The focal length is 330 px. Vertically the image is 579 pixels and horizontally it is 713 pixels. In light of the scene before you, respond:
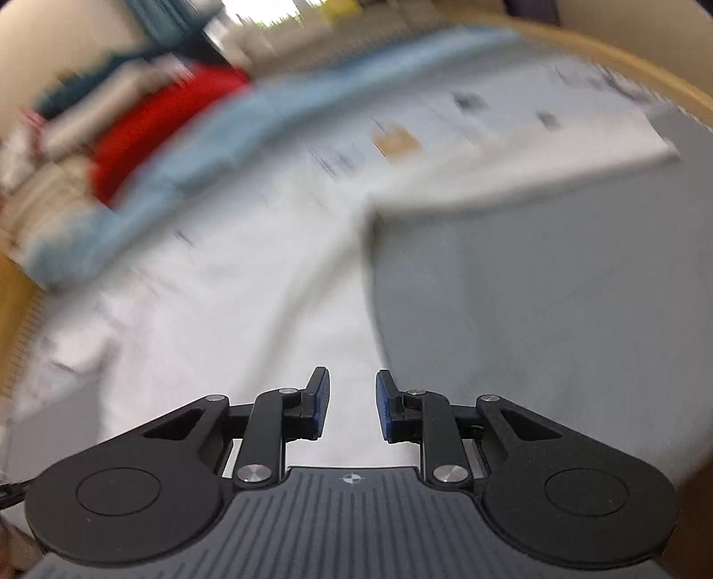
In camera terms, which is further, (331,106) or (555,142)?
(331,106)

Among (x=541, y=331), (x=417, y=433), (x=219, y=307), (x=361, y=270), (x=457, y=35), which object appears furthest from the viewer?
(x=457, y=35)

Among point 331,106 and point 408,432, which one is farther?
point 331,106

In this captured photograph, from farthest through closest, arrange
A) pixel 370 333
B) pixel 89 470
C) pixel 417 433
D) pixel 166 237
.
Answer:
pixel 166 237 > pixel 370 333 > pixel 417 433 > pixel 89 470

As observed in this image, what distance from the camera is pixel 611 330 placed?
0.722ft

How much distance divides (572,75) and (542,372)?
2.136ft

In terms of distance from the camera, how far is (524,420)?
2.97 inches

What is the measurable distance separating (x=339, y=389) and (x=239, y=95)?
2.744ft

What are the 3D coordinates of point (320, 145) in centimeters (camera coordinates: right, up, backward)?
(-6.6, 30.2, -60.0)

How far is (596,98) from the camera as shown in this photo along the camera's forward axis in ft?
1.305

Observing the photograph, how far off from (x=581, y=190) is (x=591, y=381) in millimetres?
234

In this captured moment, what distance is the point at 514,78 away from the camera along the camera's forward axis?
52.0 centimetres

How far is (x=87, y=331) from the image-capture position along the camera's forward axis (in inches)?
23.28

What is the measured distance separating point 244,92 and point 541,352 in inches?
36.91

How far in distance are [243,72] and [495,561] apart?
1338 mm

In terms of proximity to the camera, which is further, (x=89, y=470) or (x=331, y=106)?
(x=331, y=106)

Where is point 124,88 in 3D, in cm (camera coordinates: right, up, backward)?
(-66.7, 61.8, -65.3)

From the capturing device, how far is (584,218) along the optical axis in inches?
11.43

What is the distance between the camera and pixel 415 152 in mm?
466

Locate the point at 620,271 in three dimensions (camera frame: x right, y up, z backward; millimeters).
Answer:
(252, 28, -242)

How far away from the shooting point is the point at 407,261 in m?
0.349

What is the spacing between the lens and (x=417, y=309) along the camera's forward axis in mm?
310

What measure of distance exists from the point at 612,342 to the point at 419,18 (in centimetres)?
142.0
